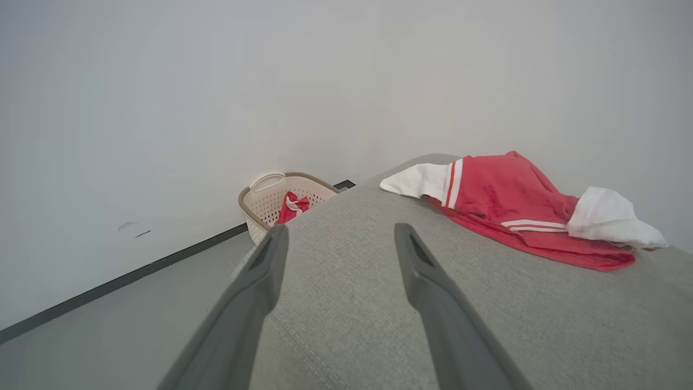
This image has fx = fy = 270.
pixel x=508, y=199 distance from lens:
13 in.
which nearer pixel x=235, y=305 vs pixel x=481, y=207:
Pixel x=235, y=305.
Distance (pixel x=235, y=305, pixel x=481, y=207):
13 in.
